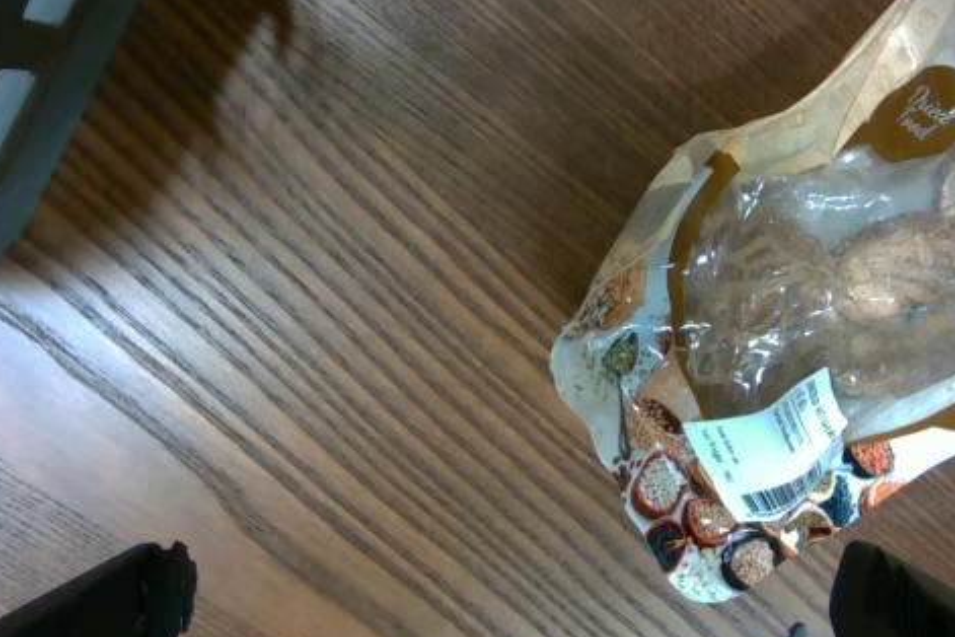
Operator: Can you tell me the distance from the gripper's fingers to the white barcode label at (769, 449)? (in millimetres)
Robot: Looks like 105 mm.
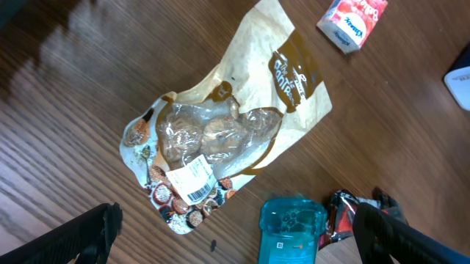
Operator: Can you tell me the distance from the gripper's fingers to the white barcode sticker? (in millimetres)
Robot: Looks like 134 mm.
